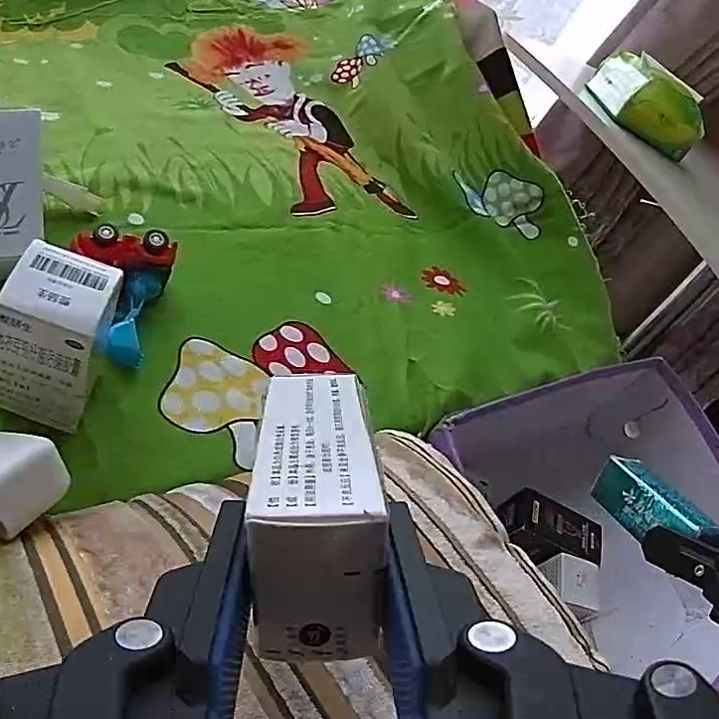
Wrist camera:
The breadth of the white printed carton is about 23 mm.
